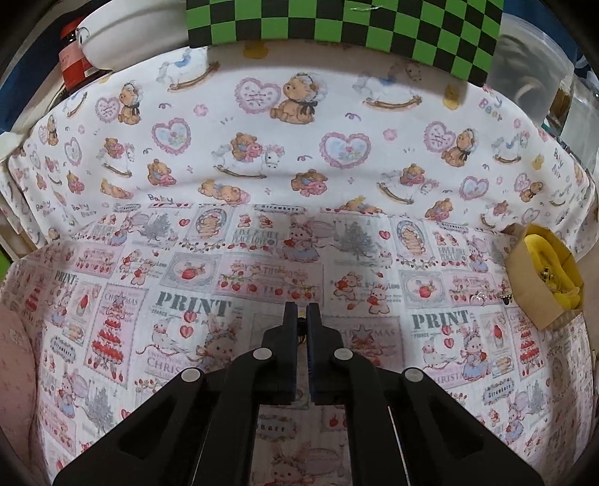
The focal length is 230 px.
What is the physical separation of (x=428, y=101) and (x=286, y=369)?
17.2 centimetres

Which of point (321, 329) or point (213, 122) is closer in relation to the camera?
point (321, 329)

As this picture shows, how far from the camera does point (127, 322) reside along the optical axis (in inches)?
4.75

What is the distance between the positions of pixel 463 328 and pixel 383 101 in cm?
17.0

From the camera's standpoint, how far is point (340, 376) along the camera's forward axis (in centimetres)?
7.0

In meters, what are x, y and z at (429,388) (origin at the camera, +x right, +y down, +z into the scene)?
(0.043, 0.046, 0.056)

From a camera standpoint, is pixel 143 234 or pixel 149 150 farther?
pixel 143 234

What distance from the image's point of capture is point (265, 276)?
152 millimetres

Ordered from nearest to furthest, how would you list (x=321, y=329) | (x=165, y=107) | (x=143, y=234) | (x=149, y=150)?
(x=321, y=329)
(x=165, y=107)
(x=149, y=150)
(x=143, y=234)

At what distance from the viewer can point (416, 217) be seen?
0.651 feet

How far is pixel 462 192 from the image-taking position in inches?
6.65

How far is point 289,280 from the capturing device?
0.498 ft

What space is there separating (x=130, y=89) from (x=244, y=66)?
0.298 ft

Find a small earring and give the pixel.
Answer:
(505, 298)

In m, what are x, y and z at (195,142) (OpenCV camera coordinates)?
(-0.077, -0.080, 0.146)

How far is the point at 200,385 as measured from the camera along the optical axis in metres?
0.063

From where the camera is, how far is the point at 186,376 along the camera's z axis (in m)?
0.066

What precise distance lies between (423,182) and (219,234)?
0.569 feet
